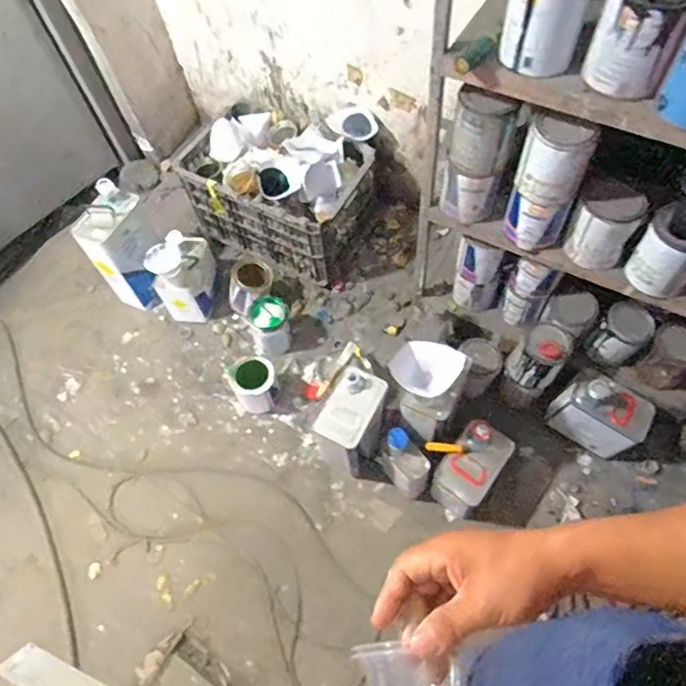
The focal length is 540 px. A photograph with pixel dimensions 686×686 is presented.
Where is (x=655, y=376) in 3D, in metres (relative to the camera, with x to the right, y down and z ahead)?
(0.724, 0.077, 1.245)

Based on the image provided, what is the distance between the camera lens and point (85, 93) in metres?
1.62

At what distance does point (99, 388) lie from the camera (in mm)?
1508

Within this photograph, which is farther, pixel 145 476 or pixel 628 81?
pixel 145 476

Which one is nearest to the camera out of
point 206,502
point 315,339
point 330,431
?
point 330,431

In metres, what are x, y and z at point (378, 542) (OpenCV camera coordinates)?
(0.083, 0.462, 1.272)

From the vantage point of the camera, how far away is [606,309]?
4.040 feet

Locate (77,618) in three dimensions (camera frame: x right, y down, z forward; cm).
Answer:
(-57.6, 60.0, 121.8)

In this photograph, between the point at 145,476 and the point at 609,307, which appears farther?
the point at 145,476

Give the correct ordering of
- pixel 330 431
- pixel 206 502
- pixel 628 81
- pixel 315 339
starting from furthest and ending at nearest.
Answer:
pixel 315 339 > pixel 206 502 > pixel 330 431 > pixel 628 81

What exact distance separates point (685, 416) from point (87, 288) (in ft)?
5.50

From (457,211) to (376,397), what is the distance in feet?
1.39

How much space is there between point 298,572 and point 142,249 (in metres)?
0.90

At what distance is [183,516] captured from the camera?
132.4 centimetres

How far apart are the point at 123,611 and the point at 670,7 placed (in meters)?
1.45

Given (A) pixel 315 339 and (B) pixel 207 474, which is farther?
(A) pixel 315 339

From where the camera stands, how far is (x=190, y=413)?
1.44 metres

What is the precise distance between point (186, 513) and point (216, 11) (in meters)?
1.36

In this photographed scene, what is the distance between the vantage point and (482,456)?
1198 millimetres

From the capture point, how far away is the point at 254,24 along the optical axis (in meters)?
1.48

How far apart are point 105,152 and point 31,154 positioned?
0.22 metres

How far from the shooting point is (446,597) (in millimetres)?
405

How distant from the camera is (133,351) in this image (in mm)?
1555
